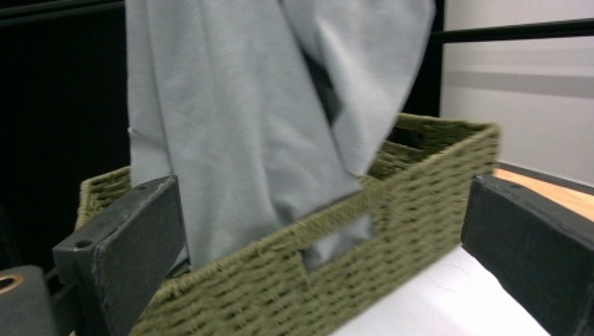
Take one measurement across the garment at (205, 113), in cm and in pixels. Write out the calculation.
Actual size: about 13.9 cm
Opposite edges: (130, 151), (305, 64)
Size in the image = sqrt((305 - 130)^2 + (151 - 64)^2) = 195 px
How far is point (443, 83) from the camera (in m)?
1.506
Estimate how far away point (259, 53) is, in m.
0.185
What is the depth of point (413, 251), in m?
0.280
